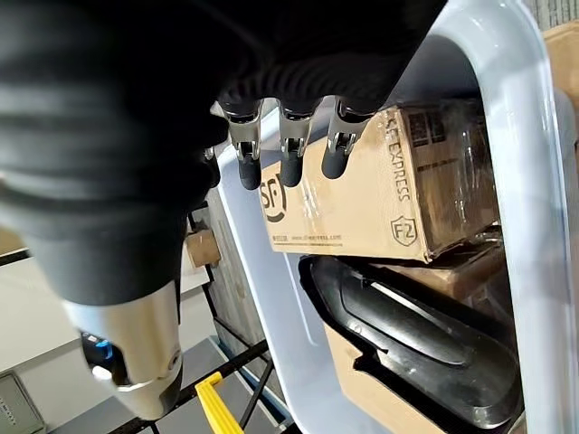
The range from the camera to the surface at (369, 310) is 341 mm.
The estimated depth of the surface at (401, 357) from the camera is 325 mm.
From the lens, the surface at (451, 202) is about 254 mm away.
